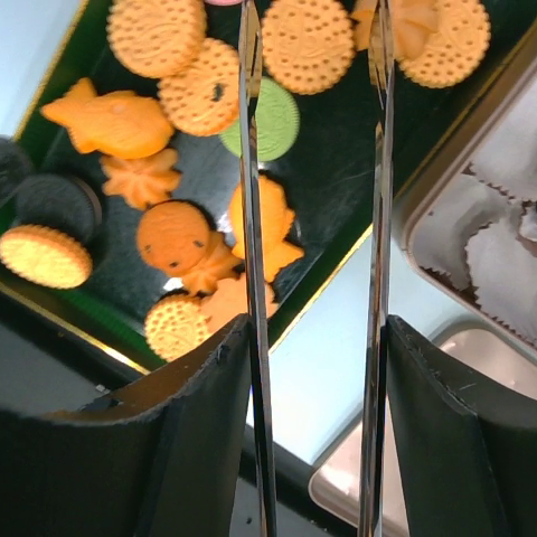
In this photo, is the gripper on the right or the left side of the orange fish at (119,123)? right
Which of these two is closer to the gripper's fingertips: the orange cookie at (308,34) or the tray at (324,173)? the tray
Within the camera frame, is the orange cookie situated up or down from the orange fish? up
